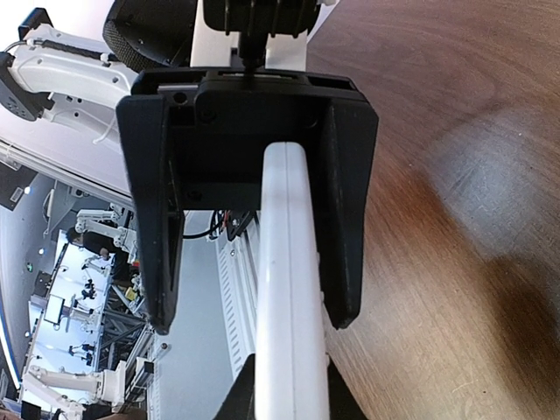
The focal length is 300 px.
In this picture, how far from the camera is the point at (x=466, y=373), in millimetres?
133 mm
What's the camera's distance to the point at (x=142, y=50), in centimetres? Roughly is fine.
15 cm
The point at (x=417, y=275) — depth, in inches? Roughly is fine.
8 in
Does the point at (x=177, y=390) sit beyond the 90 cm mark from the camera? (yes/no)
no
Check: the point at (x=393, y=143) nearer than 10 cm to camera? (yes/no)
no
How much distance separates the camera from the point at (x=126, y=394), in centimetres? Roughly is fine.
68 cm
